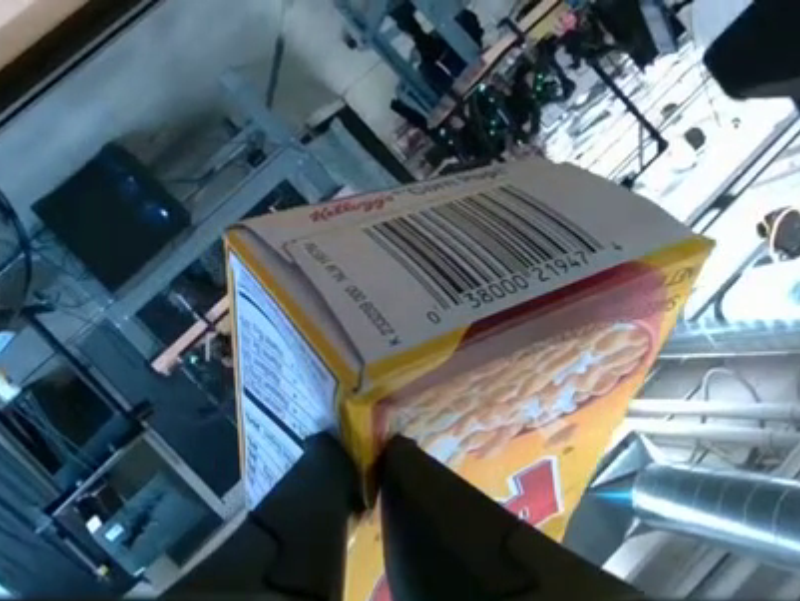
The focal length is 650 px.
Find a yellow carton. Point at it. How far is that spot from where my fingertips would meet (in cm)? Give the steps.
Where the fingertips would meet: pixel (368, 465), depth ≈ 10.9 cm
Yellow carton: pixel (457, 302), depth ≈ 10.5 cm
Forward = object depth - fingertip depth = 10.5 - 10.9 = -0.4 cm
Right of the fingertips ≈ 1.4 cm
Down from the fingertips ≈ -2.7 cm
Total distance = √(forward² + right² + down²) = √((-0.4)² + 1.4² + (-2.7)²) = 3.1 cm
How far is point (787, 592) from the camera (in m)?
2.408
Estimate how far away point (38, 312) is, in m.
3.447
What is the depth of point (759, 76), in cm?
12.9
